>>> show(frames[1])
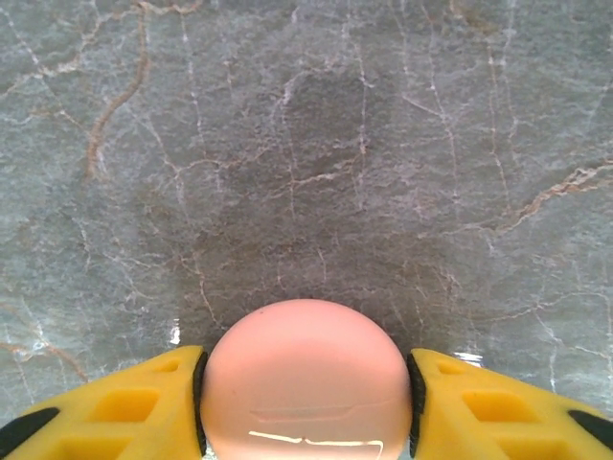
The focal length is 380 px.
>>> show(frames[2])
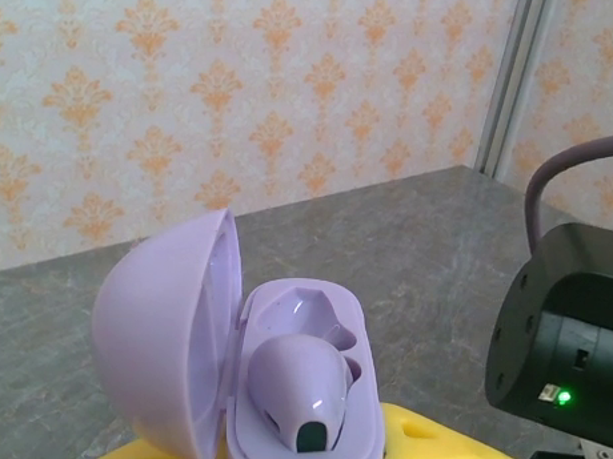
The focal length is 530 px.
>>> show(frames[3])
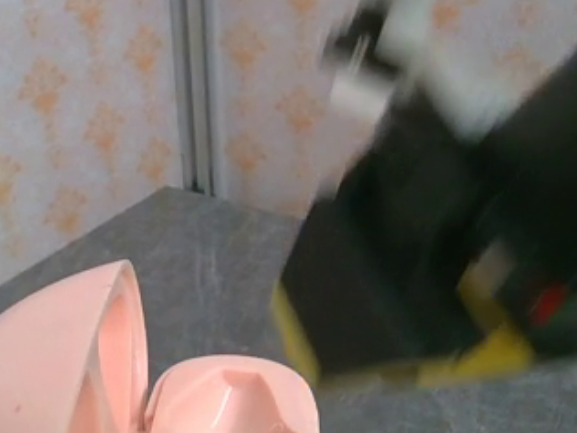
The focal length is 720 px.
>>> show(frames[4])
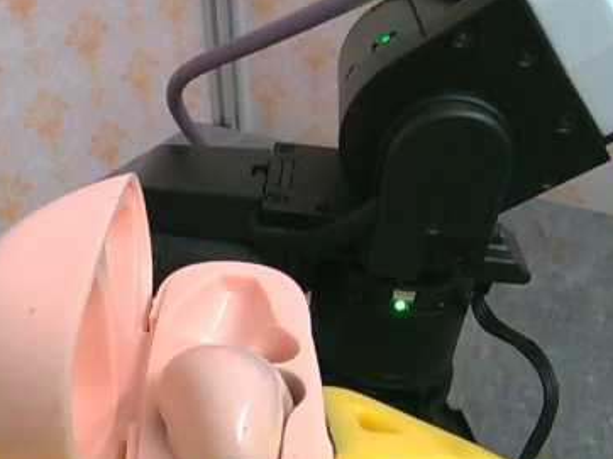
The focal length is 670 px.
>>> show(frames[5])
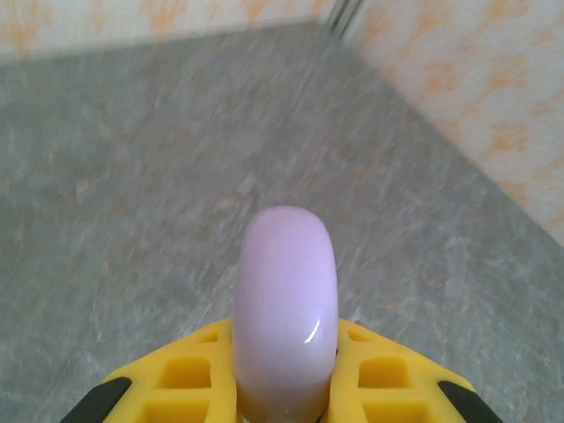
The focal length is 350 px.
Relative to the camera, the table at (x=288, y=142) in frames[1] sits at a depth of 0.083m.
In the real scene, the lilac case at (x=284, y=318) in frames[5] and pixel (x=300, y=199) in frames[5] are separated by 0.289m, point to point.
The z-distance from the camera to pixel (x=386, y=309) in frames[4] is 0.226m.
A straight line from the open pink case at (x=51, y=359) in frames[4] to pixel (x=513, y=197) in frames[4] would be 0.160m long.
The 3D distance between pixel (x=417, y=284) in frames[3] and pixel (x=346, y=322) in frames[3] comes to 0.023m.
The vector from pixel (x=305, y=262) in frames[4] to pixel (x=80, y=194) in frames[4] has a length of 0.154m.
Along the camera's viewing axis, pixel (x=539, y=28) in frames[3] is 0.642m out.
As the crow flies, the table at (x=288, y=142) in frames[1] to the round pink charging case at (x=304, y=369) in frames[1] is 0.048m.
